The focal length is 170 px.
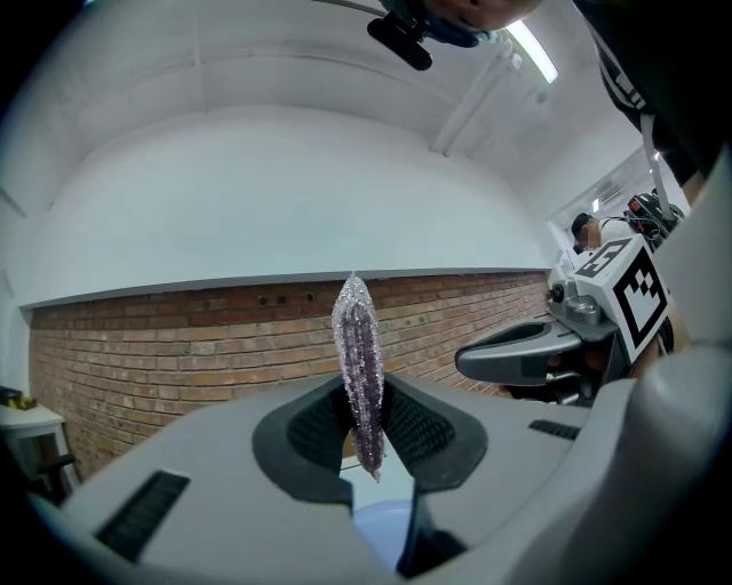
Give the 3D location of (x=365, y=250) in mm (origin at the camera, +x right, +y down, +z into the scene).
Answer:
(11, -163, 748)

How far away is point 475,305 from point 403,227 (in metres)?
0.75

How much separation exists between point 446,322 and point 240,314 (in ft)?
3.40

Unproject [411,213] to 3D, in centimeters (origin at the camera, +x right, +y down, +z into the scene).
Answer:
(28.5, -44.3, 95.6)

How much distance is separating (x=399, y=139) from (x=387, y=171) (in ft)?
2.41

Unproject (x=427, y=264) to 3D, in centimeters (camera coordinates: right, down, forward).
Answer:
(32.8, -12.0, 84.8)

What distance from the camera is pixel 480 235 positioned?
1174 mm

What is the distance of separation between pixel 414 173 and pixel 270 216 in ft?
3.64

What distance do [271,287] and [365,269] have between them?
1.346ft

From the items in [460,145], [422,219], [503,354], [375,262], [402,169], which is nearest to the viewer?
[503,354]

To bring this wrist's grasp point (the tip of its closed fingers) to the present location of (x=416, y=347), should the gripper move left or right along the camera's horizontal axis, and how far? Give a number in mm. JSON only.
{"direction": "right", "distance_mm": 261}

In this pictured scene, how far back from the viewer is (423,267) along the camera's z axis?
83.1 cm

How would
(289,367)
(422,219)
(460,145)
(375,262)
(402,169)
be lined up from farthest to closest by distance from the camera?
(460,145) → (402,169) → (422,219) → (375,262) → (289,367)

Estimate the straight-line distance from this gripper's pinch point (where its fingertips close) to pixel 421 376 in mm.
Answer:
809

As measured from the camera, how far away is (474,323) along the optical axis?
101.5 centimetres

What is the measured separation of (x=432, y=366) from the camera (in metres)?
0.81

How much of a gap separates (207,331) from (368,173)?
1.19 m

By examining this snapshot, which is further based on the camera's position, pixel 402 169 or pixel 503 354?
pixel 402 169

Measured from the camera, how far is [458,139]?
5.356ft

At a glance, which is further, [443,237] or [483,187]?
[483,187]

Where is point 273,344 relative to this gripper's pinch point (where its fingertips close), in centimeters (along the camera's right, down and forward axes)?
(-35.6, 16.9, 50.9)

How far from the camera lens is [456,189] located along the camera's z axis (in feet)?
4.38

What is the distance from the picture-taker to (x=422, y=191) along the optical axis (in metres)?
1.10

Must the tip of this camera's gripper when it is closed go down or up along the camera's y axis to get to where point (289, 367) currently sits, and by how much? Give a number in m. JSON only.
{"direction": "down", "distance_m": 0.255}

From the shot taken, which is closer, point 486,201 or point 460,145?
point 486,201

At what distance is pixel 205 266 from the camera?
0.50 metres

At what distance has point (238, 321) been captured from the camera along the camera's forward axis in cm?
60.0
